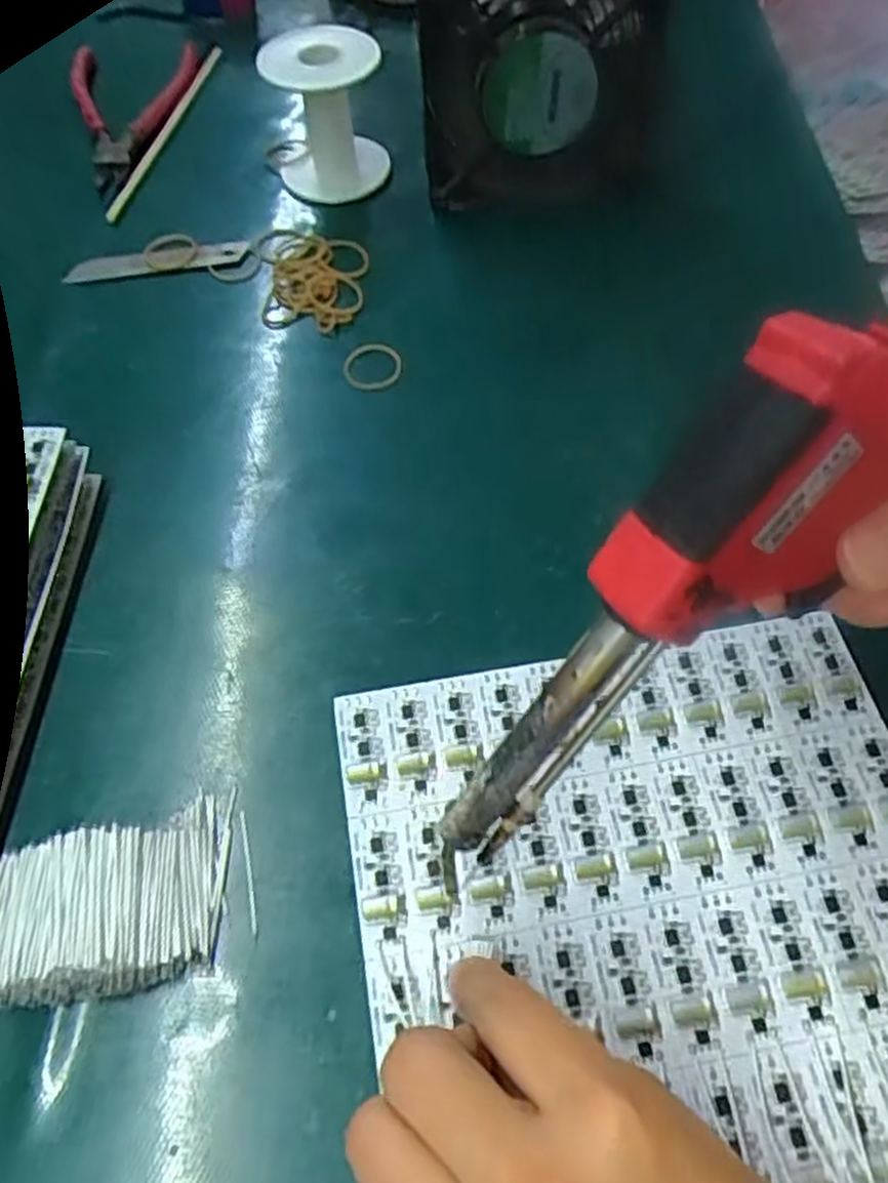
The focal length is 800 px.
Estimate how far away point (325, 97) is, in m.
0.435
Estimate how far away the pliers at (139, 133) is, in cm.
51.3
